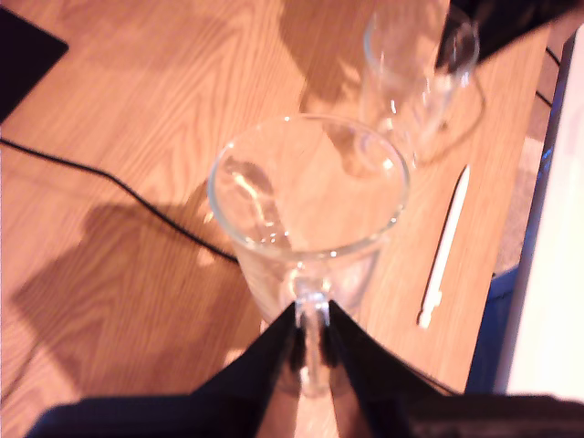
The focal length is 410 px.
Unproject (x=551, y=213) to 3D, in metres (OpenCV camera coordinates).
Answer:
(0.223, -0.013, 0.371)

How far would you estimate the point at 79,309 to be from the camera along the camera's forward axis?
306 millimetres

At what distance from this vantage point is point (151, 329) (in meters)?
0.31

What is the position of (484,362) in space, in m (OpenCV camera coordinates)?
(0.158, 0.118, 0.361)

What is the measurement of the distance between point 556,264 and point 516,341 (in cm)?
7.7

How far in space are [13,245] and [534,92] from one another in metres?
0.48

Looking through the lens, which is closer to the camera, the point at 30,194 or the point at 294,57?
the point at 30,194

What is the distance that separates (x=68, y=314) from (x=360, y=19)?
36.6 cm

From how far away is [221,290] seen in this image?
32.0cm

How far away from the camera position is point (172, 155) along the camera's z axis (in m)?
0.35

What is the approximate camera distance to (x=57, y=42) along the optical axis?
1.196 feet

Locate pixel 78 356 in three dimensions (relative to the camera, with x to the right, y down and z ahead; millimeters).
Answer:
(-160, 93, 297)

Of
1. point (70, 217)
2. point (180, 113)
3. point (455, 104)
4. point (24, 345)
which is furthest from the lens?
point (455, 104)

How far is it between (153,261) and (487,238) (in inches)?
10.89

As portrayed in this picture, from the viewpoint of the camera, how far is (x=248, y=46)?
385 millimetres

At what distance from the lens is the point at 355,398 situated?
0.275 ft

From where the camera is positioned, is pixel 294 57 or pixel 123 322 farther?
pixel 294 57

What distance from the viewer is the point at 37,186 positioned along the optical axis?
32.9 centimetres

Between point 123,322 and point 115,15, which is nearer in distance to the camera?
point 123,322

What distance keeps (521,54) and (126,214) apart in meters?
0.40

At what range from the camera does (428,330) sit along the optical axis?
0.33 metres

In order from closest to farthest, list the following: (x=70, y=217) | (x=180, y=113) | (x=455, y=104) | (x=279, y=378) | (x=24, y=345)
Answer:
(x=279, y=378)
(x=24, y=345)
(x=70, y=217)
(x=180, y=113)
(x=455, y=104)

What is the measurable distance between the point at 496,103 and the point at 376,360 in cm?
37.7
